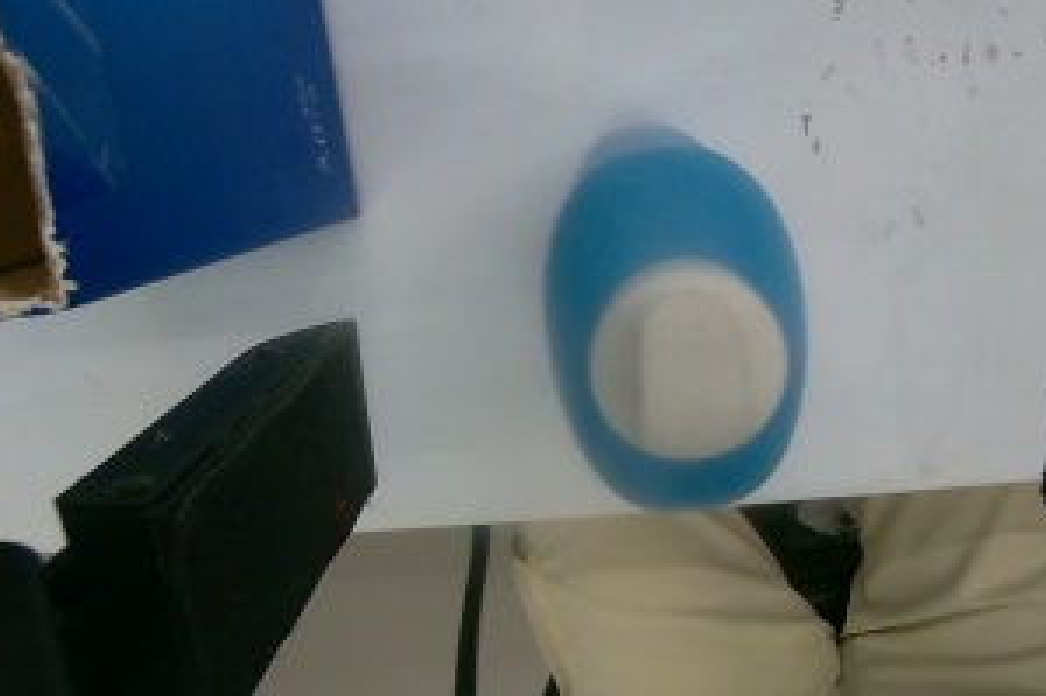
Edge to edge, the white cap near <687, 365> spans 3.1 cm.
